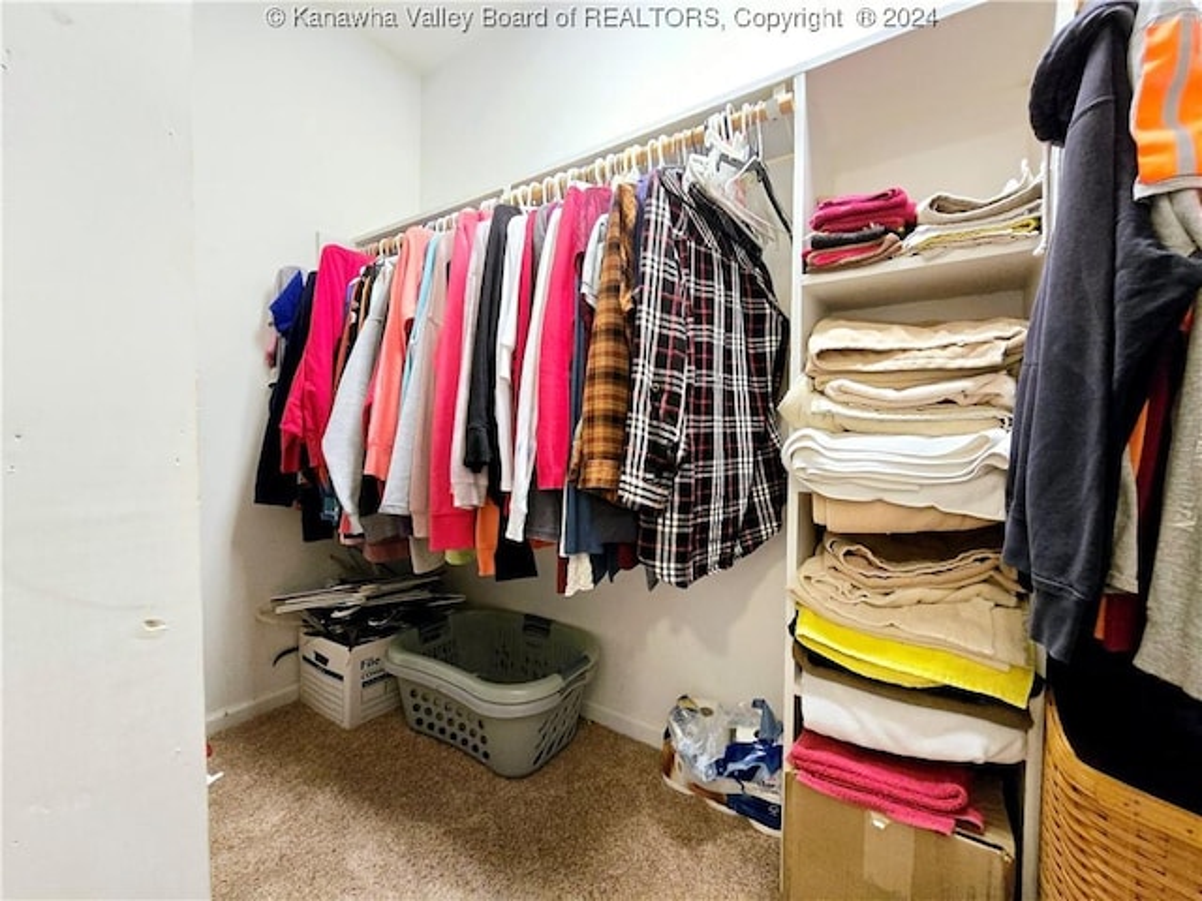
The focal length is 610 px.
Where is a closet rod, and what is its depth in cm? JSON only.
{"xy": [600, 164], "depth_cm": 130.6}
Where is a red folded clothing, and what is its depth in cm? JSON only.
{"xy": [887, 783], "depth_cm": 99.6}
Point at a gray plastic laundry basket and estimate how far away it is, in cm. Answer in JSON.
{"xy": [494, 684], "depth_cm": 148.6}
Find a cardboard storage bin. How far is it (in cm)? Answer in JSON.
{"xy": [346, 680], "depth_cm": 164.5}
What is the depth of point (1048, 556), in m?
0.75
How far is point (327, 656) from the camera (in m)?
1.70
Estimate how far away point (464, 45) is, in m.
2.00
